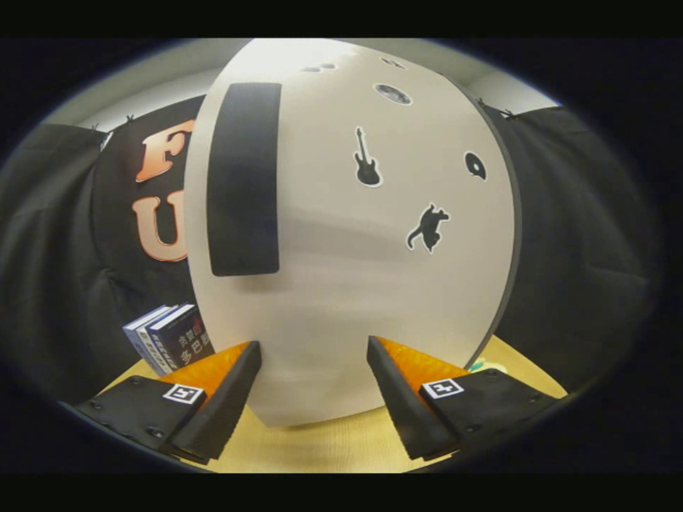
[request] From the camera's point of view, is the point at (188, 397) or the point at (131, 294) farther away?
[reply] The point at (131, 294).
[request] From the camera's point of view, is the point at (146, 221) or the point at (192, 323) farther away?
[reply] The point at (146, 221).
[request] From the camera's point of view, is the point at (178, 126) or the point at (410, 423) farther away?
[reply] The point at (178, 126).
[request] Depth of the point at (415, 395) from the viewer?
[reply] 3 inches.
